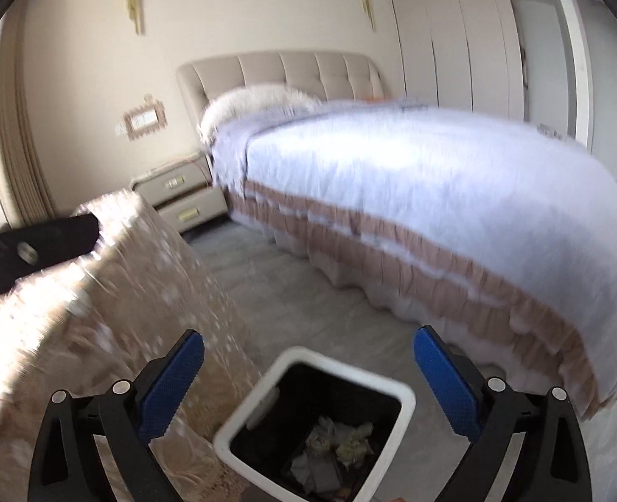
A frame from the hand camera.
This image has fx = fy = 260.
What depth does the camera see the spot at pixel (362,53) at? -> It's roughly 2066mm from the lens.
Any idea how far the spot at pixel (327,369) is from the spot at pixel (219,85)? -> Just about 1744mm.
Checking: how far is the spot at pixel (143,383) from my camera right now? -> That's 65mm.
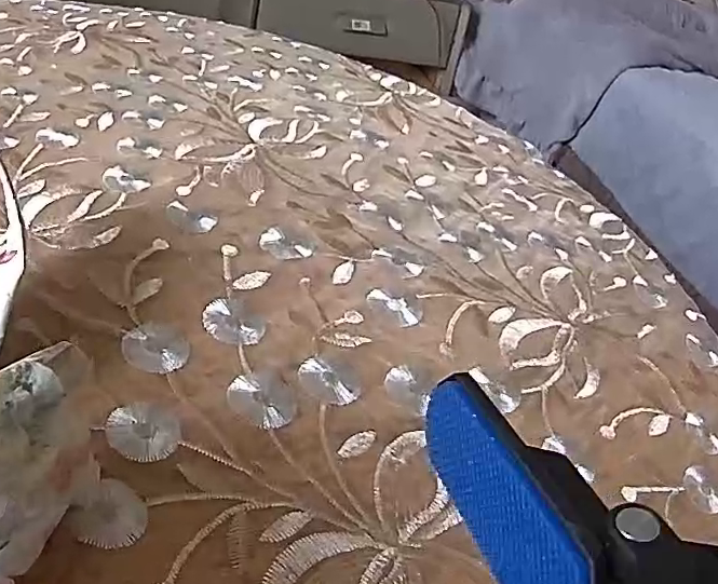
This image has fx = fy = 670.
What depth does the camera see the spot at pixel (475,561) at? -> It's roughly 204mm from the lens.
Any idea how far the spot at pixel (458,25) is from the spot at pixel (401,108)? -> Just about 996mm.
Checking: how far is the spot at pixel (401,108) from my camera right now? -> That's 474mm.
